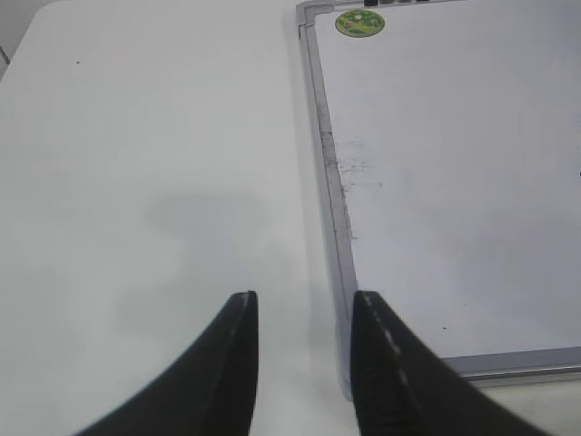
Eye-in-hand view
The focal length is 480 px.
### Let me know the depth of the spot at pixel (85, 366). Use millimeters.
Looks like 321 millimeters.

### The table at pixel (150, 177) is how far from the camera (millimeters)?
The camera is 424 millimeters from the table at pixel (150, 177).

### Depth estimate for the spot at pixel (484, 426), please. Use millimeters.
Estimated at 67 millimeters.

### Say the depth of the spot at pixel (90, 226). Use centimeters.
Estimated at 39.3 centimeters.

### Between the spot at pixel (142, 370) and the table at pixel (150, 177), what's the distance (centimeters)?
Somewhere around 17.3 centimeters.

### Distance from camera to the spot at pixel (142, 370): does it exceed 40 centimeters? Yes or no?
No.

